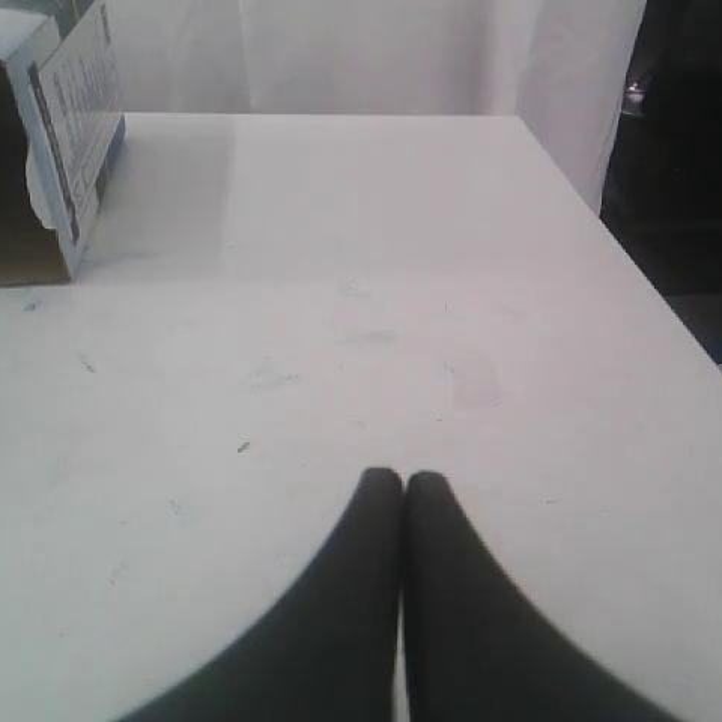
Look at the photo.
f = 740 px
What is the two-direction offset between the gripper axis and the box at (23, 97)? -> Left by 19.2cm; up by 4.9cm
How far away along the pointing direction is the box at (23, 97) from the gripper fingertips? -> About 30.4cm
